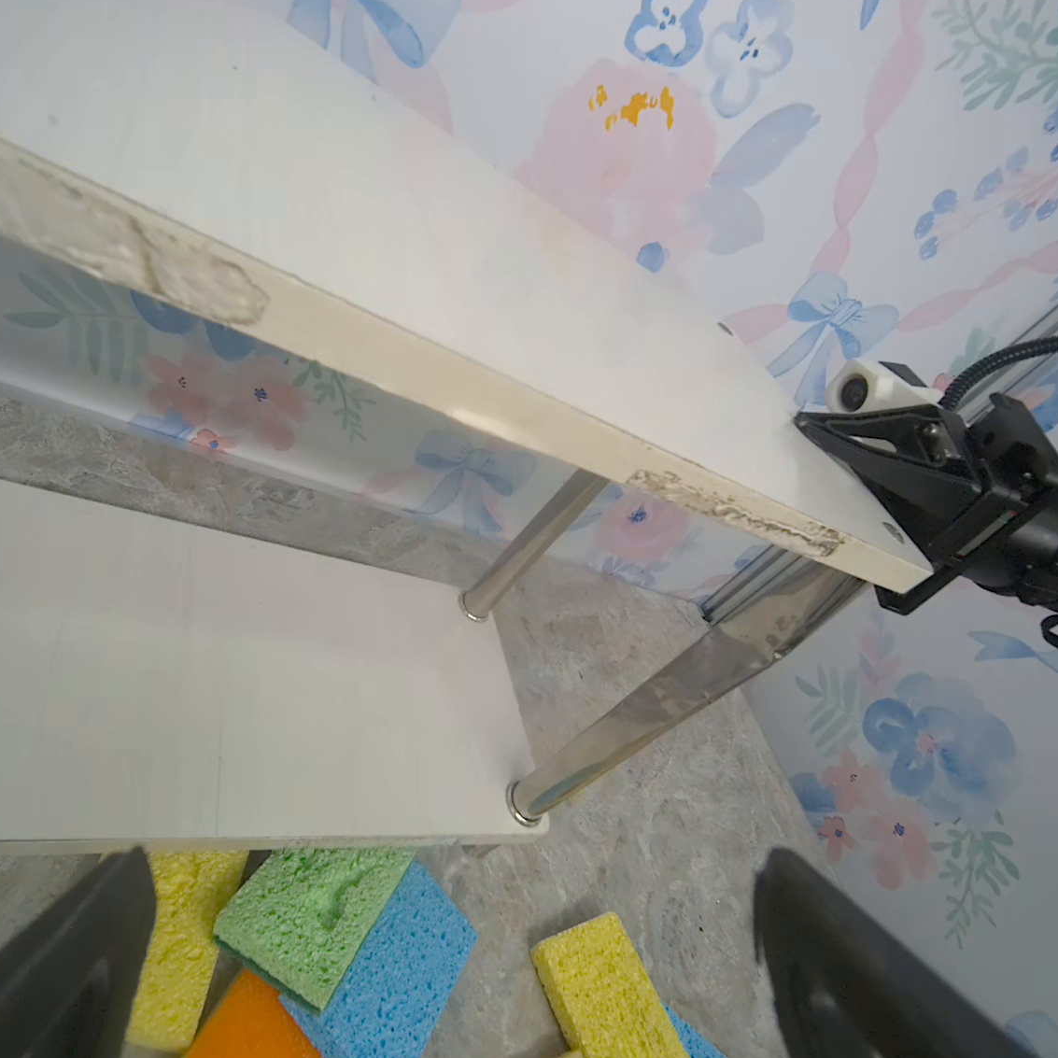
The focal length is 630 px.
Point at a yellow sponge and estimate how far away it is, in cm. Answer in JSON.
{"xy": [606, 1002], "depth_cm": 42.8}
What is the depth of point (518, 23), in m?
0.436
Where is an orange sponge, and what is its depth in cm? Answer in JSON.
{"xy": [245, 1029], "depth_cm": 31.5}
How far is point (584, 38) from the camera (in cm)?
45.0
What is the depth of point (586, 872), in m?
0.520
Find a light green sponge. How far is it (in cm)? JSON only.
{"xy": [294, 923], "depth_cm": 33.3}
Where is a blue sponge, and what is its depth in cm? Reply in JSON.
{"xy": [375, 1025], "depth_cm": 33.4}
